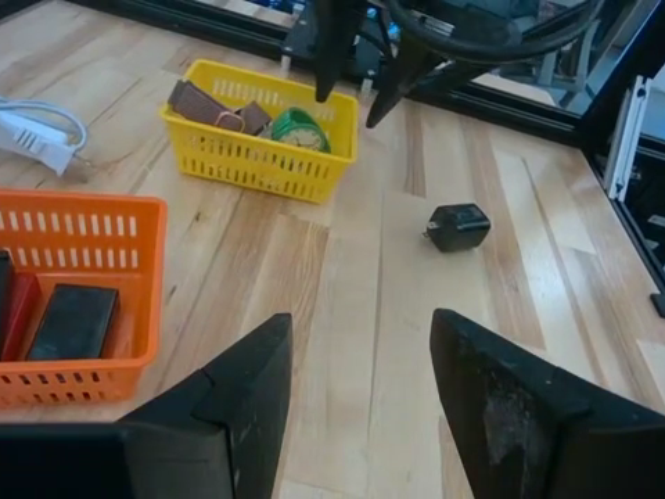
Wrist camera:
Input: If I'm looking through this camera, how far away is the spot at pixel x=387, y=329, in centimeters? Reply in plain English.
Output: The range from the camera to the spot at pixel x=387, y=329 is 31.6 cm.
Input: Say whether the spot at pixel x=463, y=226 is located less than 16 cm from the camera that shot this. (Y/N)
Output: N
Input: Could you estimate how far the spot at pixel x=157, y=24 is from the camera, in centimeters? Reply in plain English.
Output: Relative to the camera, the spot at pixel x=157, y=24 sits at a depth of 57.5 cm.
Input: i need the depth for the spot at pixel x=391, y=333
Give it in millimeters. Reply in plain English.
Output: The distance between the lens and the spot at pixel x=391, y=333 is 313 mm.
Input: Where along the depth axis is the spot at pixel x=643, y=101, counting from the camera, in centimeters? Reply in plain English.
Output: In this image, the depth of the spot at pixel x=643, y=101 is roughly 54.3 cm.
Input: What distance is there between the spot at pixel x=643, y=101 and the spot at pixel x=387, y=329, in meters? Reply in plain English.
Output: Measured point to point, the spot at pixel x=643, y=101 and the spot at pixel x=387, y=329 are 0.469 m apart.
